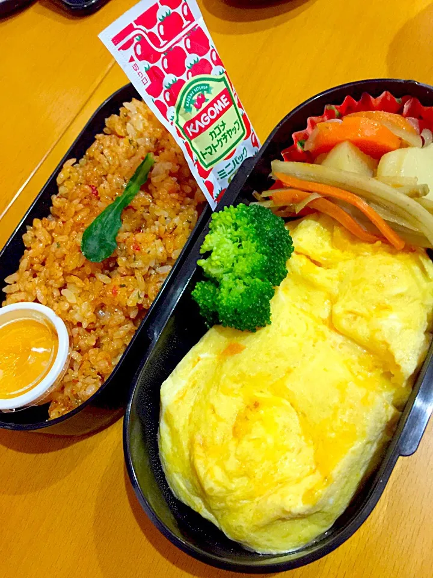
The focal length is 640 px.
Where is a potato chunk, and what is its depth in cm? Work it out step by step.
Pixel: (350, 159)
Endpoints: (327, 154), (376, 166)
Size in pixels = √((376 - 327)² + (166 - 154)²) = 50 px
Physical size ≈ 1.9 cm
Depth = focal length × physical size / size in pixels = 640 × 1.9 / 50 = 24.3 cm
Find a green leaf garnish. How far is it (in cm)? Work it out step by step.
Pixel: (111, 218)
Endpoints: (87, 258), (151, 157)
Size in pixels = √((151 - 87)² + (258 - 157)²) = 120 px
Physical size ≈ 4.9 cm
Depth = focal length × physical size / size in pixels = 640 × 4.9 / 120 = 26.1 cm
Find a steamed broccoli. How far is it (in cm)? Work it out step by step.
Pixel: (242, 267)
Endpoints: (228, 326), (257, 205)
Size in pixels = √((257 - 228)² + (326 - 205)²) = 124 px
Physical size ≈ 4.3 cm
Depth = focal length × physical size / size in pixels = 640 × 4.3 / 124 = 22.2 cm
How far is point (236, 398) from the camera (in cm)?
21.2
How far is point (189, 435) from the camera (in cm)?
21.6
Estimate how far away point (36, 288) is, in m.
0.264
